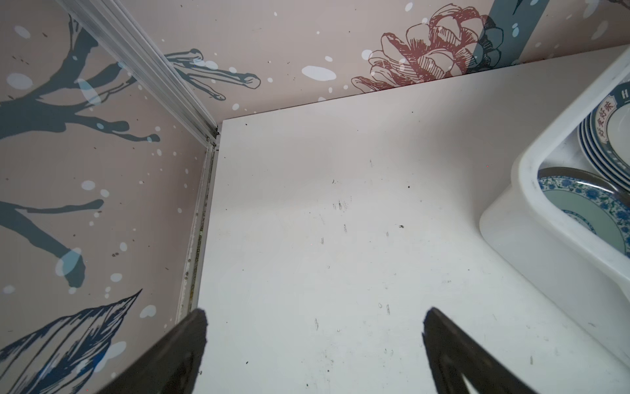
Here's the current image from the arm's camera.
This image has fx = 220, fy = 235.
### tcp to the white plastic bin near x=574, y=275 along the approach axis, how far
around 0.081 meters

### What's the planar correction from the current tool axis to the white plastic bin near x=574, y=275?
0.235 meters right and 0.063 meters down

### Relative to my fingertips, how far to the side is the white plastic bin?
0.235 meters right

